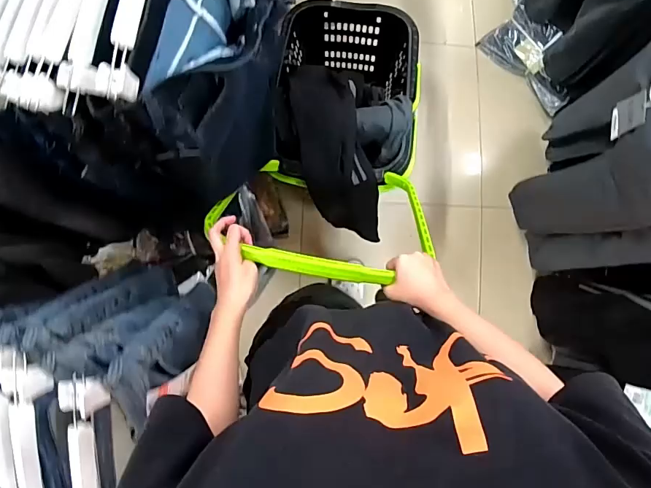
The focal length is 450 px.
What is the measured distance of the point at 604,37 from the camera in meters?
1.01

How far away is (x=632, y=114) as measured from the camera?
668 mm

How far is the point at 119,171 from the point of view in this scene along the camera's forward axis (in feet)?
1.65

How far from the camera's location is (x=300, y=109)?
0.98 metres

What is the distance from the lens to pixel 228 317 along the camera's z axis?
0.55m

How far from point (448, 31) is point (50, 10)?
56.94 inches

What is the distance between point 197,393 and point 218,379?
0.03 m

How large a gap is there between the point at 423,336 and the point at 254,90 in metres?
0.45

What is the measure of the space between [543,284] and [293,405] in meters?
1.20

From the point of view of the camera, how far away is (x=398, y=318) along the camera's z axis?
52.4 cm

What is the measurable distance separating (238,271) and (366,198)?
0.52 metres

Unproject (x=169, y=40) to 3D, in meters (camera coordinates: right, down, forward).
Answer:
(-0.182, -0.225, 0.450)

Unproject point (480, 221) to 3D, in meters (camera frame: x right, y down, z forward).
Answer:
(0.525, -0.071, 1.465)

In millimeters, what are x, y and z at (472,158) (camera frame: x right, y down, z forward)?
(496, -286, 1445)

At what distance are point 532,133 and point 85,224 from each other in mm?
1350

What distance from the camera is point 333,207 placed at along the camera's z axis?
1.06 meters

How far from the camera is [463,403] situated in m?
0.29

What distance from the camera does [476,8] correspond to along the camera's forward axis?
1.47 meters
